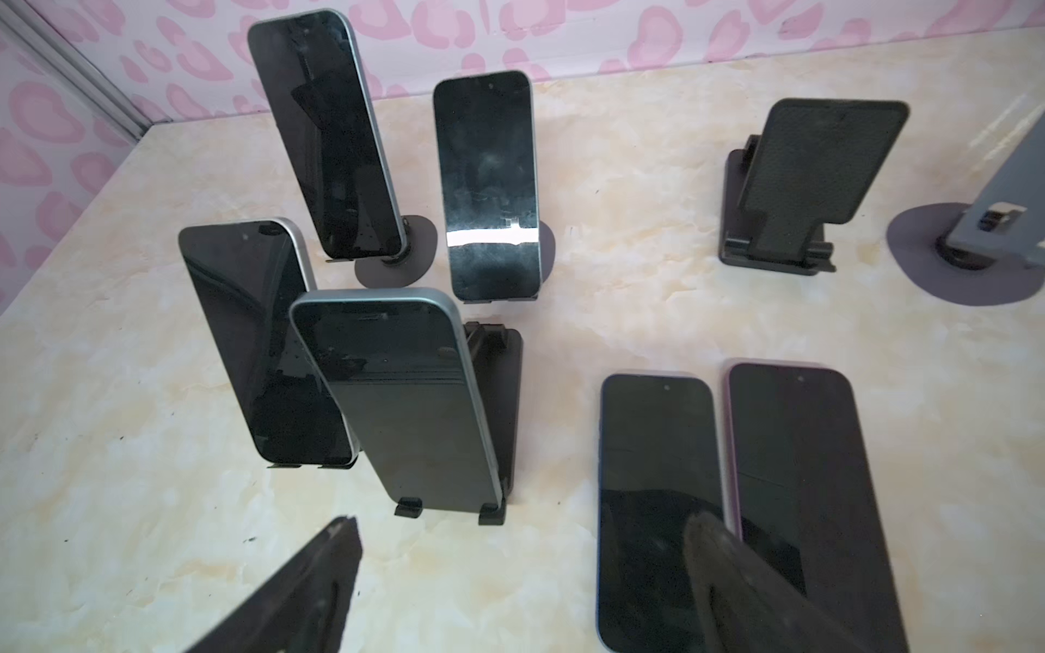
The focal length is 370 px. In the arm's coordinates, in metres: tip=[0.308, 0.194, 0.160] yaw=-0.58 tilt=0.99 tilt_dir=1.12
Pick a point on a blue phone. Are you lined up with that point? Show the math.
Blue phone: at (656, 486)
Where the gripper would land if it went straight down: (563, 540)
Offset right in the image ≈ 0.059 m
Offset up in the image ≈ 0.027 m
Image right, in the arm's axes = (cos(yaw), sin(yaw)) = (cos(-0.58), sin(-0.58)) = (0.836, -0.548)
Image up, in the arm's axes = (-sin(yaw), cos(yaw)) = (0.548, 0.836)
Move = offset right × image right + offset up × image up = 0.059 × (0.836, -0.548) + 0.027 × (0.548, 0.836) = (0.064, -0.010) m
Target = tip + move = (0.308, 0.194) + (0.064, -0.010) = (0.372, 0.184) m
Length of the move = √(0.064² + (-0.010)²) = 0.065 m
Lined up (within 0.02 m)? 0.065 ≥ 0.02, so no
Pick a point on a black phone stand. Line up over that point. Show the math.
Black phone stand: at (501, 395)
Where the gripper would land if it went straight down: (563, 540)
Offset right in the image ≈ -0.040 m
Offset up in the image ≈ 0.088 m
Image right, in the arm's axes = (cos(yaw), sin(yaw)) = (cos(-0.58), sin(-0.58)) = (0.836, -0.548)
Image up, in the arm's axes = (-sin(yaw), cos(yaw)) = (0.548, 0.836)
Move = offset right × image right + offset up × image up = -0.040 × (0.836, -0.548) + 0.088 × (0.548, 0.836) = (0.015, 0.095) m
Target = tip + move = (0.308, 0.194) + (0.015, 0.095) = (0.323, 0.289) m
Length of the move = √(0.015² + 0.095²) = 0.096 m
Lined up before the move (within 0.02 m)? 0.096 ≥ 0.02, so no
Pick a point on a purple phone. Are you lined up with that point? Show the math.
Purple phone: at (804, 486)
Where the gripper would land if it went straight down: (563, 540)
Offset right in the image ≈ 0.141 m
Offset up in the image ≈ 0.024 m
Image right, in the arm's axes = (cos(yaw), sin(yaw)) = (cos(-0.58), sin(-0.58)) = (0.836, -0.548)
Image up, in the arm's axes = (-sin(yaw), cos(yaw)) = (0.548, 0.836)
Move = offset right × image right + offset up × image up = 0.141 × (0.836, -0.548) + 0.024 × (0.548, 0.836) = (0.131, -0.057) m
Target = tip + move = (0.308, 0.194) + (0.131, -0.057) = (0.439, 0.137) m
Length of the move = √(0.131² + (-0.057)²) = 0.143 m
Lined up (within 0.02 m)? 0.143 ≥ 0.02, so no
